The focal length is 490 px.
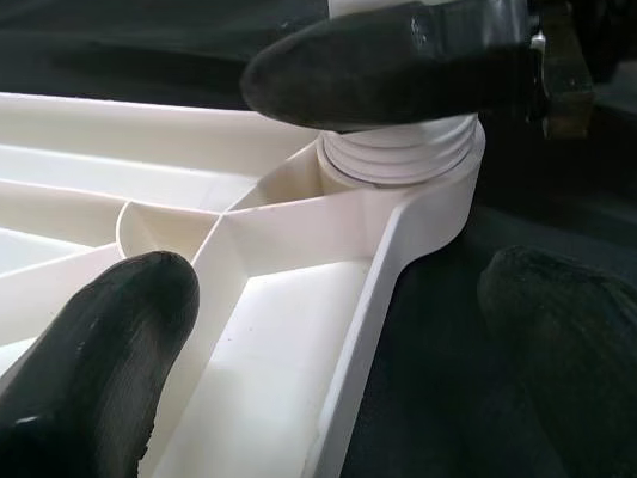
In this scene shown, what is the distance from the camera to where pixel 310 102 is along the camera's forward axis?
0.127 m

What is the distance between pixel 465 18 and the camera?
10.5 cm

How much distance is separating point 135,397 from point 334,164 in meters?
0.106

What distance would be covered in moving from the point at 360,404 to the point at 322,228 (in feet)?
0.182

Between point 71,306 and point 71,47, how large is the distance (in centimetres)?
29.9

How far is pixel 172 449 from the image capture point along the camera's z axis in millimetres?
133

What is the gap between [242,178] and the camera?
0.671 feet

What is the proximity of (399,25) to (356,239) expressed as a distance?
7.2cm

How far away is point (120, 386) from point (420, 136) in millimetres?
107

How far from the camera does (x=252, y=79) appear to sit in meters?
0.137

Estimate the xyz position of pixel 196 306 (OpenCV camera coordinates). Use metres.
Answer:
(-0.025, 0.014, 0.100)

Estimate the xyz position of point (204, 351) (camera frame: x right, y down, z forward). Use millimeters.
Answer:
(-35, 35, 150)

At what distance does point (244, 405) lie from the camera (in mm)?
140

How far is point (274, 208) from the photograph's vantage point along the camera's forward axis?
155mm

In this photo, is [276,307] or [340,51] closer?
[340,51]

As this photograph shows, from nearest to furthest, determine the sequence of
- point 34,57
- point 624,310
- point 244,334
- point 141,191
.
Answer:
point 624,310
point 244,334
point 141,191
point 34,57

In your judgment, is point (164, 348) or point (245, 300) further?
point (245, 300)

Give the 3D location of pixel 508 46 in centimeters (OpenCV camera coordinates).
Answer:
(4.0, -4.1, 10.5)

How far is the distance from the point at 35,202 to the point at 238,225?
0.091 m

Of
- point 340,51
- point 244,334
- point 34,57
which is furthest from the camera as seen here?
point 34,57

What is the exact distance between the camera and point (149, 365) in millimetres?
76

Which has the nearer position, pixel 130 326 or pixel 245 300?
pixel 130 326

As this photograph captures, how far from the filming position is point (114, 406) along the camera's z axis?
0.205 ft
